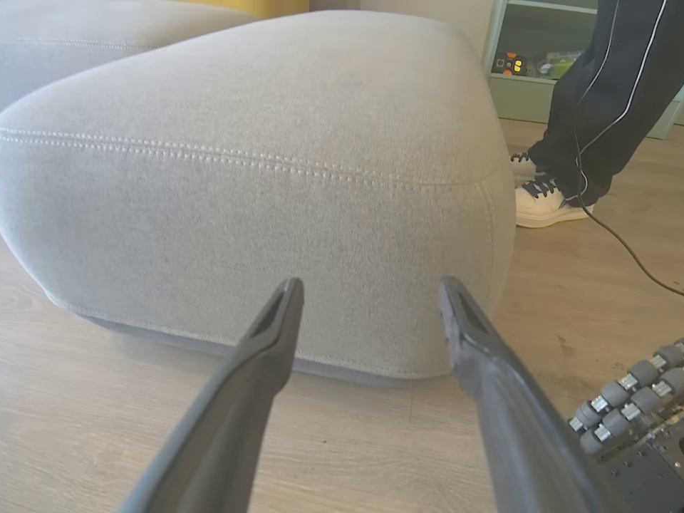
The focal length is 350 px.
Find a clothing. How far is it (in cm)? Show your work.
Position in the image: (619, 86)
Endpoints: (574, 62), (665, 108)
Span in pixels = sqrt((665 - 574)^2 + (108 - 62)^2) = 102 px
Real span: about 20.4 cm
Distance from the camera = focal length * real span / span in pixels = 350 * 20.4 / 102 = 70.0 cm
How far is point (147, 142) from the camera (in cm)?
30.4
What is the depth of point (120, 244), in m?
0.342
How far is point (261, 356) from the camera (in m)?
0.074
